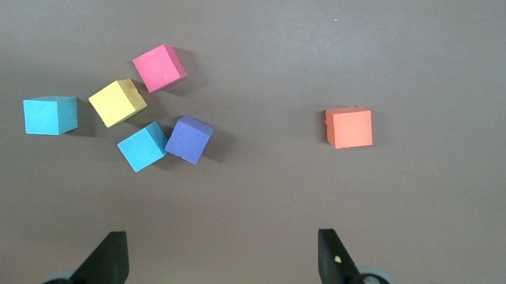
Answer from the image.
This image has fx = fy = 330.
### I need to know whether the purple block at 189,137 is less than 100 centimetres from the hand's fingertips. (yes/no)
yes

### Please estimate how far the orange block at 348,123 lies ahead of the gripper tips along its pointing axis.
I'd say 37 centimetres.

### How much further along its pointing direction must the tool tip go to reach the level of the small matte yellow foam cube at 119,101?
38 centimetres ahead.

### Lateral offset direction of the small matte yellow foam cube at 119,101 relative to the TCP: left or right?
Going by the photo, left.

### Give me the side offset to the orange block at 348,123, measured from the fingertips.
I'd say 18 centimetres right.

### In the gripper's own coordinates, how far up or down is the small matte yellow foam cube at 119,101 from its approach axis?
Go 4 centimetres up.

